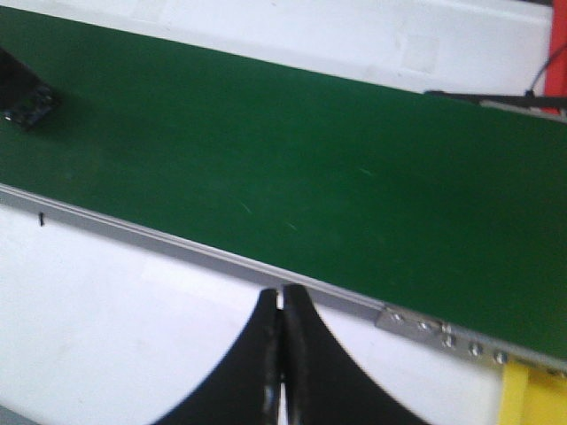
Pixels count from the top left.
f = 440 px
Query: depth from camera for the point at column 384, row 171
[cm]
Result: 29.1 centimeters.
Query: depth from camera for the point at column 199, row 357
[cm]
Result: 32.2 centimeters.
Query: Which is farther out, the point at column 81, row 103 or the point at column 345, row 269?
Result: The point at column 81, row 103.
